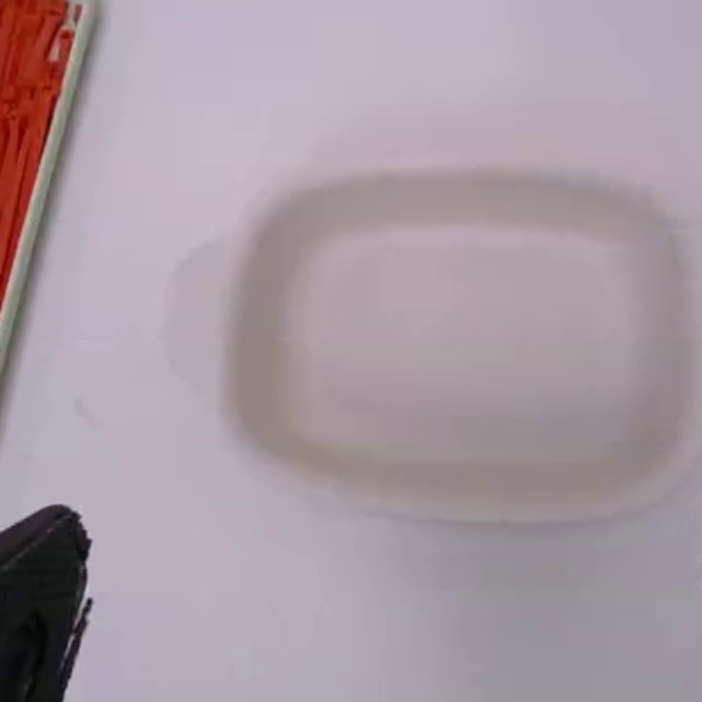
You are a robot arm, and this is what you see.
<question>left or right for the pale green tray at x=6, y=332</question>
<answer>Going by the photo, left.</answer>
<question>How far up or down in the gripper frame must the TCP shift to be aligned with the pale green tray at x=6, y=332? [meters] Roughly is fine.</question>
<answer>You'd move 0.09 meters down.</answer>
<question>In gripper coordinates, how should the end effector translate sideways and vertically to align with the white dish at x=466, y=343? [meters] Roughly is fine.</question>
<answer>Go 0.03 meters right and 0.08 meters down.</answer>
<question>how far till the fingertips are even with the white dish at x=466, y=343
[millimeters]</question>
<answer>Something like 198 millimeters.</answer>
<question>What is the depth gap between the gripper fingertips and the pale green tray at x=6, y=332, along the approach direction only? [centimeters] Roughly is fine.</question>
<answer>That'd be 22 centimeters.</answer>
